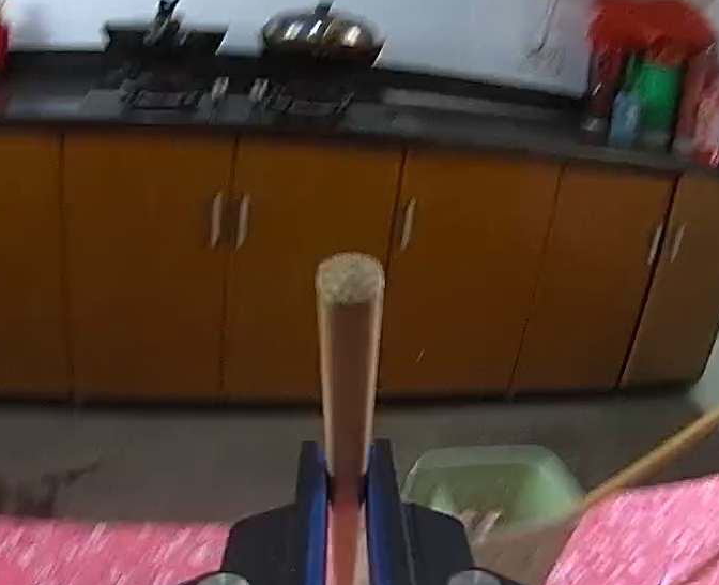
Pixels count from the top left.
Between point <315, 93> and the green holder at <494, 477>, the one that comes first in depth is the green holder at <494, 477>.
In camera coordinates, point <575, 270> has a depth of 1.71 m.
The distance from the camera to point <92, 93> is 1.47 m.
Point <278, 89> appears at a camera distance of 1.58 m.
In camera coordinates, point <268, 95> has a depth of 1.54 m.
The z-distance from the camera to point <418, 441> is 1.68 m.
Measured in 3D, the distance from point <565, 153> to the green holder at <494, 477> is 1.34 m.
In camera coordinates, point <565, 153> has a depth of 1.57 m.
